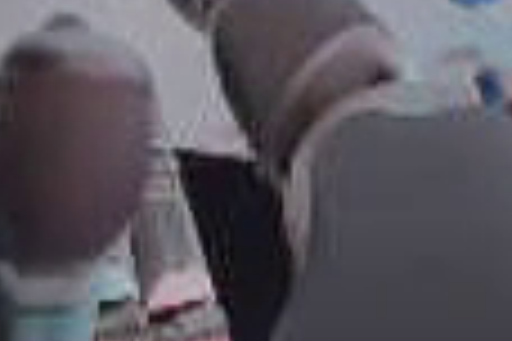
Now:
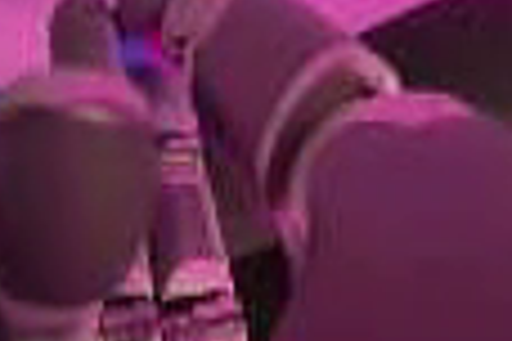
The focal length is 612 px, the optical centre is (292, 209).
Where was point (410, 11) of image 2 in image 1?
out of view
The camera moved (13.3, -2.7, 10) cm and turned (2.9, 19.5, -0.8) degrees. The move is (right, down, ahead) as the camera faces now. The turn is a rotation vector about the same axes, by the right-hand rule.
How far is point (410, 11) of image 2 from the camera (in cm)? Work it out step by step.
Match in image 1: out of view, so can't triangulate
Depth: about 25.1 cm
